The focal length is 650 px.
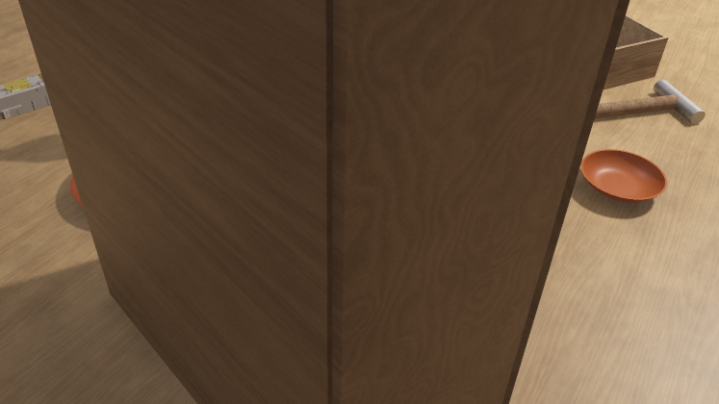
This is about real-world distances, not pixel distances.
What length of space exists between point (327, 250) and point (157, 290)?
13.29 inches

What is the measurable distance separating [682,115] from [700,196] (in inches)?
9.01

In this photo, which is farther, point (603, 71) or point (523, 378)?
point (523, 378)

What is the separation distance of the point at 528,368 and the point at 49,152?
0.770 m

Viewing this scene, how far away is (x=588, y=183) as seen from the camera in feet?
3.139

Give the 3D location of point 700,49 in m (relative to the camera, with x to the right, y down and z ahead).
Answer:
(0.705, -0.316, 1.343)

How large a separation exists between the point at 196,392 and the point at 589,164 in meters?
0.664

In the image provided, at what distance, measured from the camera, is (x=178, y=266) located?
0.521 meters

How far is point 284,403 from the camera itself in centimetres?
46.5

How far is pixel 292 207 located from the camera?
32.7 centimetres

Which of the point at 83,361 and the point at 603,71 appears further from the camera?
the point at 83,361

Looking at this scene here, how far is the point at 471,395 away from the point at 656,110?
783 millimetres

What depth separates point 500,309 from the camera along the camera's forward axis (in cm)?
50.9

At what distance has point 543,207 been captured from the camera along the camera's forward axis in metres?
0.463

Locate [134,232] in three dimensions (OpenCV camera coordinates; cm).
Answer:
(-20.1, 2.7, 58.0)

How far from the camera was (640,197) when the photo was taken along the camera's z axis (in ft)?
3.116

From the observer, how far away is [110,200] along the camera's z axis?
0.598 meters

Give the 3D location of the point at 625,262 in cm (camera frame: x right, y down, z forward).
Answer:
(34.8, 7.9, 85.4)

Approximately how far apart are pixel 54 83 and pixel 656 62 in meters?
1.065

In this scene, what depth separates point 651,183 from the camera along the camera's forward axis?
97.0 cm
